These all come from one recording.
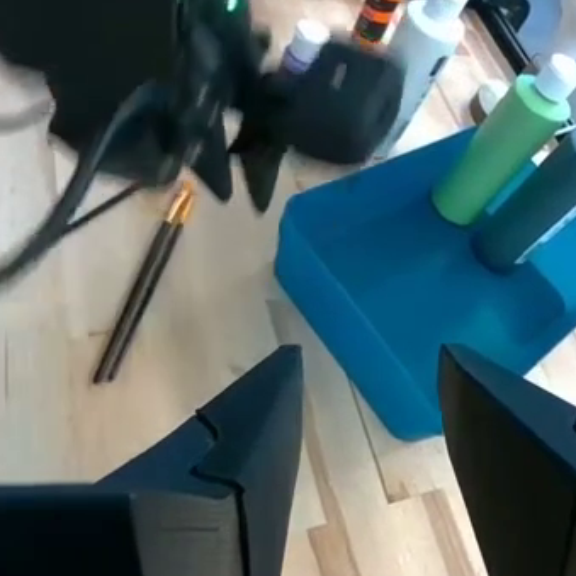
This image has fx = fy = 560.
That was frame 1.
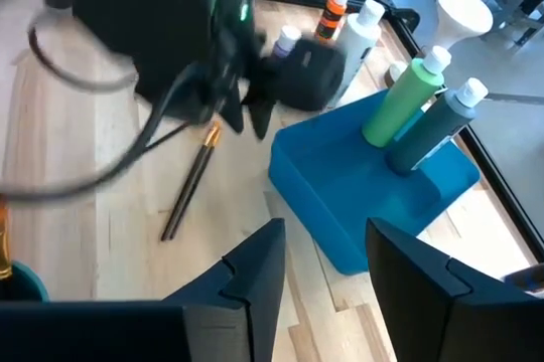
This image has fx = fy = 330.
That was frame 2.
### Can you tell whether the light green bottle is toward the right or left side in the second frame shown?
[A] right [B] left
A

